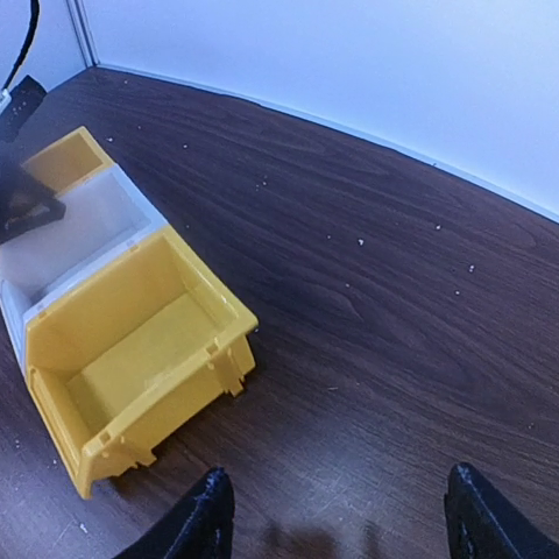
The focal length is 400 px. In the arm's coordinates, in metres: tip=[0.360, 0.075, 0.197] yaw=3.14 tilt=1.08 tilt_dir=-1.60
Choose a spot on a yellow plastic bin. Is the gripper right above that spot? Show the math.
Yellow plastic bin: pixel (131, 340)
Going straight down, the gripper lands at: (328, 522)
Error right in the image ≈ -0.172 m
Error up in the image ≈ 0.137 m
Image right, in the arm's axes = (cos(yaw), sin(yaw)) = (cos(3.14), sin(3.14)) = (-1.000, 0.002)
Image up, in the arm's axes = (-sin(yaw), cos(yaw)) = (-0.002, -1.000)
Move = error right · image right + error up · image up = -0.172 · (-1.000, 0.002) + 0.137 · (-0.002, -1.000) = (0.172, -0.137) m
New position = tip + move = (0.360, 0.075) + (0.172, -0.137) = (0.532, -0.062) m
Distance to move = √(0.172² + (-0.137)²) = 0.220 m
Lined up (within 0.02 m)? 0.220 ≥ 0.02, so no
